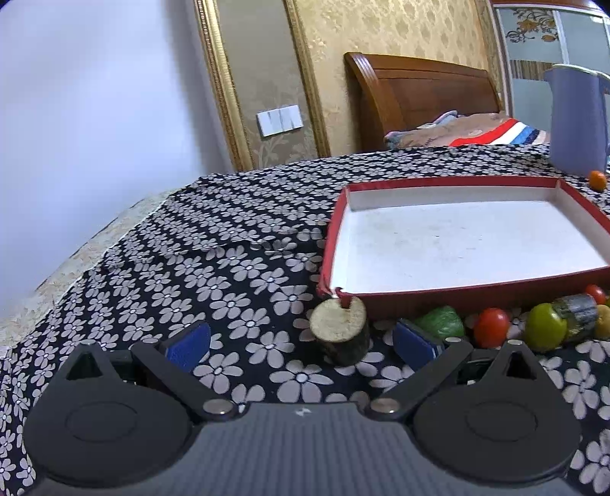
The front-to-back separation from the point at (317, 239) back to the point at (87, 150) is 36 centimeters.
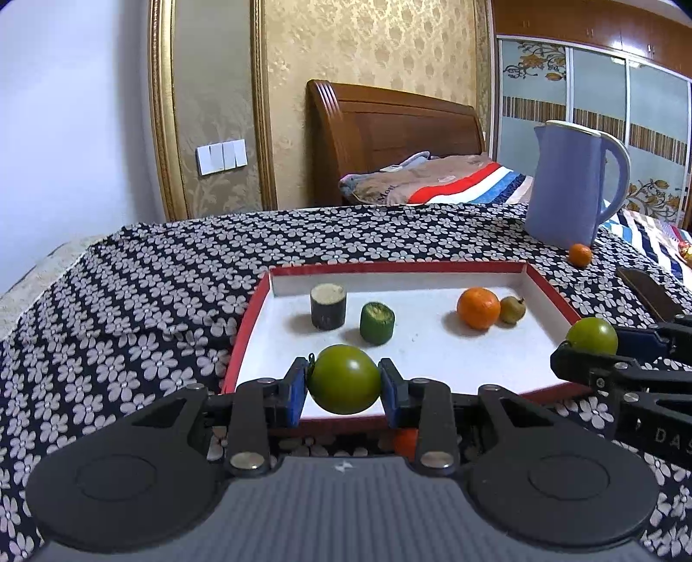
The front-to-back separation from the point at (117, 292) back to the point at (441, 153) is 143 centimeters.
